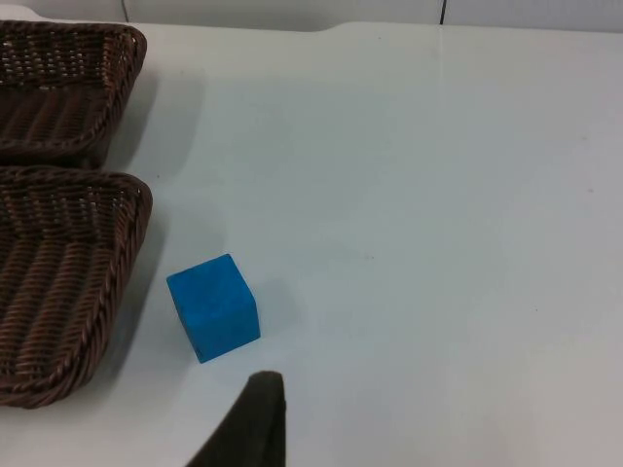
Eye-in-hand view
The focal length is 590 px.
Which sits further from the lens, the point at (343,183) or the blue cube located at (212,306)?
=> It's the point at (343,183).
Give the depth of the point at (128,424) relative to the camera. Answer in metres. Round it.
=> It's about 0.41 metres away.
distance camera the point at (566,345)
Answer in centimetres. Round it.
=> Its depth is about 44 centimetres.
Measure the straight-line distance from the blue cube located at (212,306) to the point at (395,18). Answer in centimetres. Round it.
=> The distance is about 49 centimetres.
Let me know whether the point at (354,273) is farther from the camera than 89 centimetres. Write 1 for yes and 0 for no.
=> 0
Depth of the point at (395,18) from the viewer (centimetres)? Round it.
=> About 73 centimetres.
